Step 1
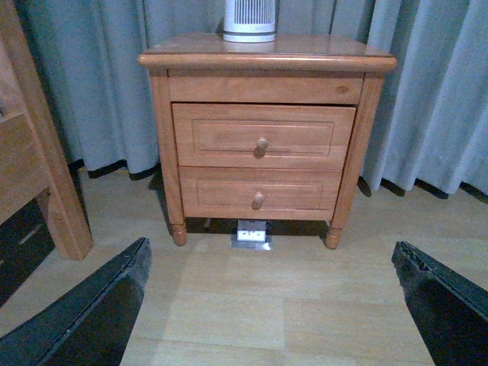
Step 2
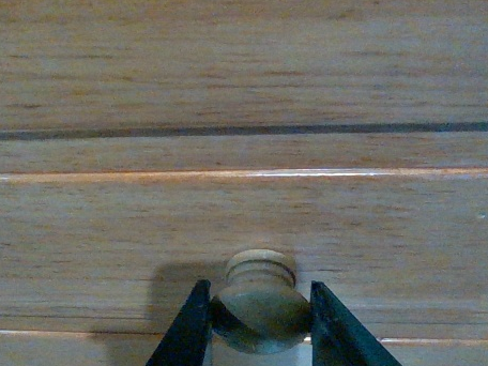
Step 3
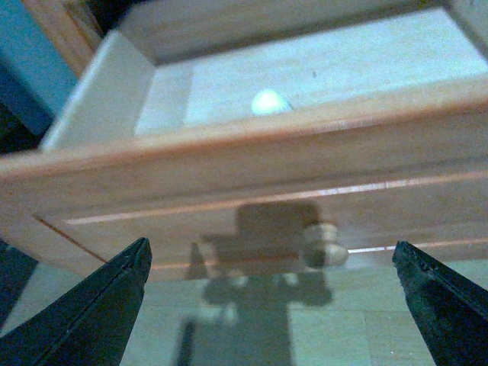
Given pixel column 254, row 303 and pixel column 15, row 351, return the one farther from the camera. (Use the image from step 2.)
pixel column 15, row 351
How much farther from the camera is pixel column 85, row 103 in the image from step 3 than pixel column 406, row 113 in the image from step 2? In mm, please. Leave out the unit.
170
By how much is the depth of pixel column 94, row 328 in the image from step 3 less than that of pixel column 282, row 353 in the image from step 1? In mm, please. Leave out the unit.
517
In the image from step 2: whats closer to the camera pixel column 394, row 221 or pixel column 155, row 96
pixel column 155, row 96
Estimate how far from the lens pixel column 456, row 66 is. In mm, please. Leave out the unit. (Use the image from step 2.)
69
